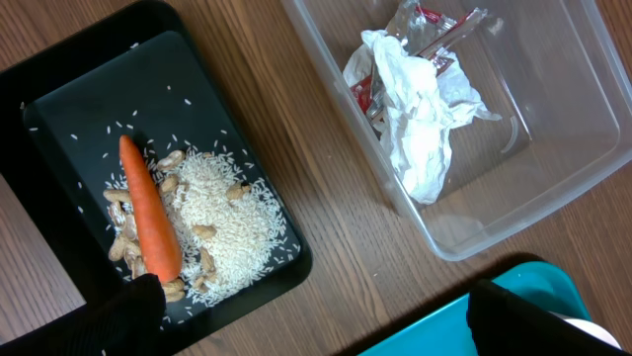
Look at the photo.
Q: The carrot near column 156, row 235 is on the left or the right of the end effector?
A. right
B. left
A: B
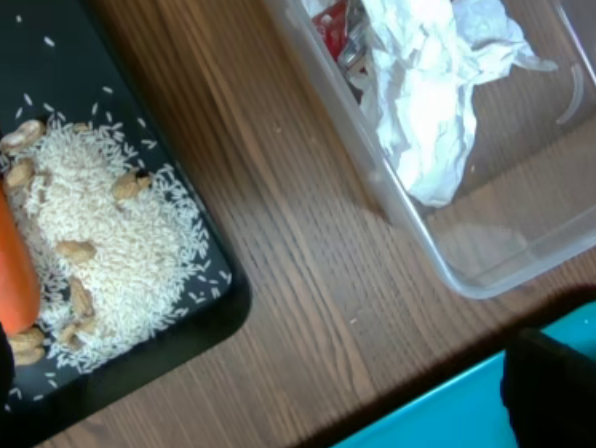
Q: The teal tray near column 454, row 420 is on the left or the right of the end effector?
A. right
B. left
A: A
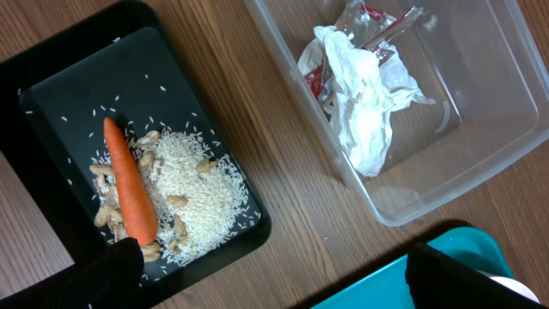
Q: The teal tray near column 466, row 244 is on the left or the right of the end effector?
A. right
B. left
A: A
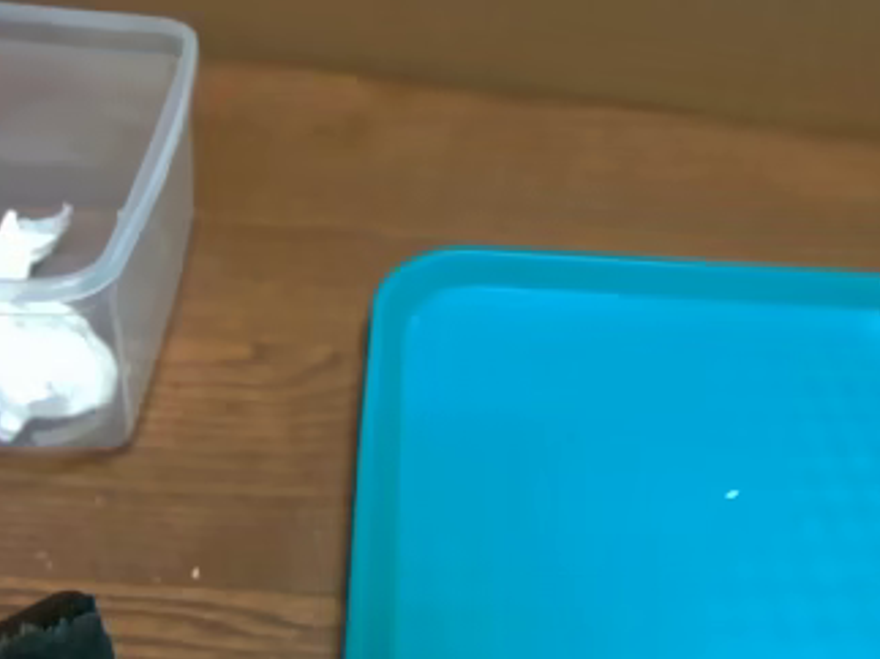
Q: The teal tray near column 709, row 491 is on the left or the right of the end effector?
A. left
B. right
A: B
